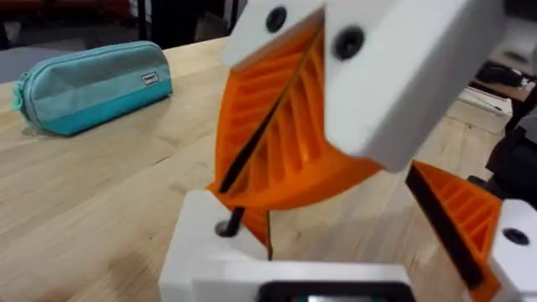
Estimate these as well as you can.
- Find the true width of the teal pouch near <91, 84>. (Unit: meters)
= 0.101
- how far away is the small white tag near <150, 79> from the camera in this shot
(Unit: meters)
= 0.493
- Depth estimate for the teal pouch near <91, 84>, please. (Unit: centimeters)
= 42.3
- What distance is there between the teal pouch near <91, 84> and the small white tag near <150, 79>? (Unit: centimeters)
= 9.3
